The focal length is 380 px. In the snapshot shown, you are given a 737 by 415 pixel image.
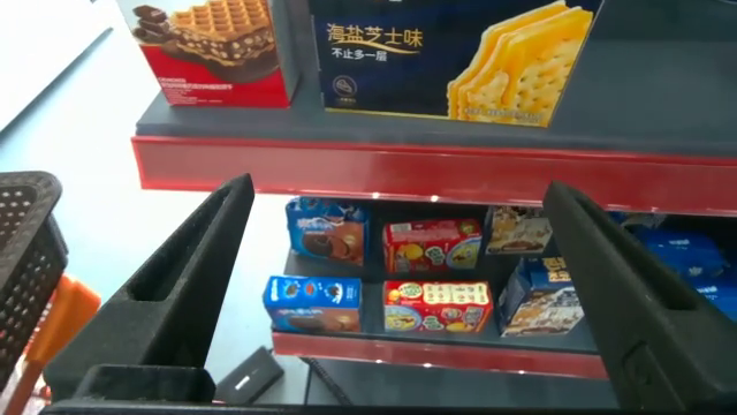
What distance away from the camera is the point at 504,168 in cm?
25.1

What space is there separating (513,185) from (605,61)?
0.491 feet

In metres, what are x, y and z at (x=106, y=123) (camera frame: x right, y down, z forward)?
(-1.176, -0.397, 1.679)

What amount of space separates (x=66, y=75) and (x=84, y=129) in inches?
19.17

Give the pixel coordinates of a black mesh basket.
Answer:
(23,277)

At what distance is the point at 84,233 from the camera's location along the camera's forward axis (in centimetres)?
135.4

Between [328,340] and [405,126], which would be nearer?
[405,126]

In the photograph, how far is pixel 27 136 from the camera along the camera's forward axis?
64.19 inches

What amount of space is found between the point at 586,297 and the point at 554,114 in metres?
0.18

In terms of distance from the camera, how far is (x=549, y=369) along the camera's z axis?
0.56 meters

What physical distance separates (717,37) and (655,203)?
0.638 ft

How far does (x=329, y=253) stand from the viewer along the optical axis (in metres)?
0.63

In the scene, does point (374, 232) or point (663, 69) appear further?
point (374, 232)

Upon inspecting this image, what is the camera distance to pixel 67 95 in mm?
1800

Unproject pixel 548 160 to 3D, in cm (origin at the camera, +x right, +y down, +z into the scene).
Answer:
(11.8, -3.4, 24.7)

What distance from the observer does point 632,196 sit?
0.839 ft

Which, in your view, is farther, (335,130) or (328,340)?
(328,340)

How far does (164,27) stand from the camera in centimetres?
23.5
